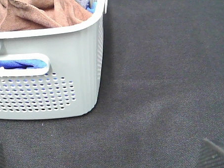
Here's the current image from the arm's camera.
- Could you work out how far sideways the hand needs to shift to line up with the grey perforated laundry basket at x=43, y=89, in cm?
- Measured sideways from the fingers, the position of the grey perforated laundry basket at x=43, y=89 is 8.1 centimeters left.
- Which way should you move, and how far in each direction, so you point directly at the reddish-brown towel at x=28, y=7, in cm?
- For the TCP to aim directly at the reddish-brown towel at x=28, y=7, the required in-plane correction is 12.2 centimeters left and 6.0 centimeters up.
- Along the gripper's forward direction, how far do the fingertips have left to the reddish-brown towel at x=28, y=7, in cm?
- Projected onto the approach axis, the distance from the fingertips to the reddish-brown towel at x=28, y=7 comes to 35.7 centimeters.
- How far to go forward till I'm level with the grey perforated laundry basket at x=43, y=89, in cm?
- Measured along the approach axis, the fingertips are short of the grey perforated laundry basket at x=43, y=89 by 23.4 centimeters.
